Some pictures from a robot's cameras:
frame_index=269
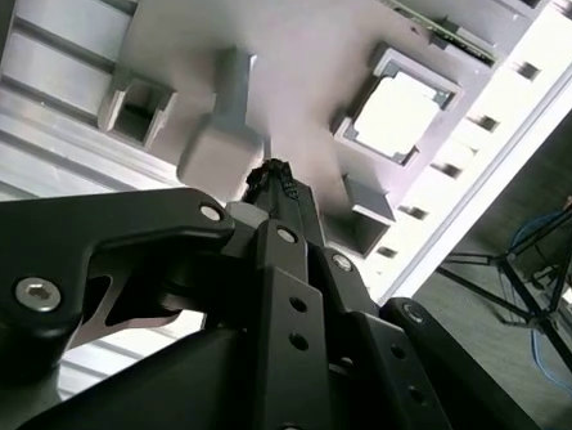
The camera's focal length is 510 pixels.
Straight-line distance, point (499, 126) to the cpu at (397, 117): 0.082 m.
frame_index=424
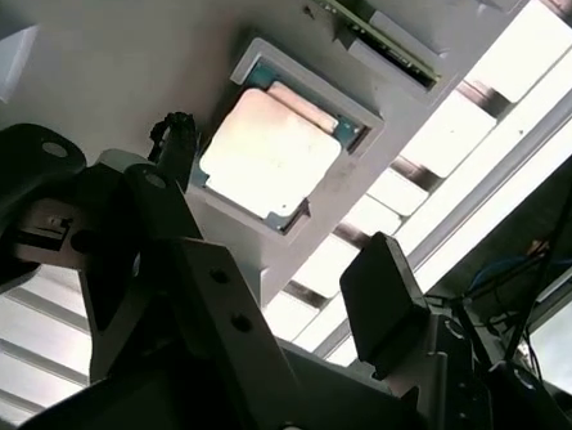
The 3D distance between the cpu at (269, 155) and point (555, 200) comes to 1.193 m.
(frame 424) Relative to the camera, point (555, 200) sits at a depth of 1.209 m.
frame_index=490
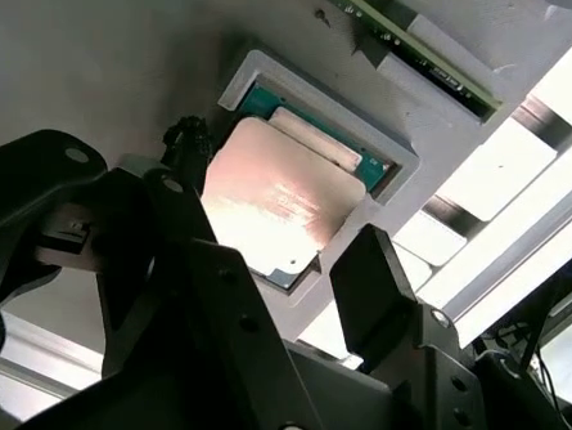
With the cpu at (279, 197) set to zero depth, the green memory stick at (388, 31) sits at -0.027 m.
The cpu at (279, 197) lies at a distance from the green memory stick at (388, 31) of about 0.053 m.
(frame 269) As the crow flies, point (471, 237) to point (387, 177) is 1.141 m.
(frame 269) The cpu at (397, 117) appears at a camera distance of 0.330 m.
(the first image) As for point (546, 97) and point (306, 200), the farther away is point (546, 97).
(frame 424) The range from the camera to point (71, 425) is 0.060 m.
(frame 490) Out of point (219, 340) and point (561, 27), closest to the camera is point (219, 340).
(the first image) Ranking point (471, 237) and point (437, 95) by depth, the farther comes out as point (471, 237).
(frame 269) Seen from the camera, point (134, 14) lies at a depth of 0.305 m.
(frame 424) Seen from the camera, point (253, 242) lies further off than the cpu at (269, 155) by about 0.038 m.
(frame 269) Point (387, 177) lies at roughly 0.369 m from the camera.
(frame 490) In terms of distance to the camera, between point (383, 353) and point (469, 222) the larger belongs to point (469, 222).
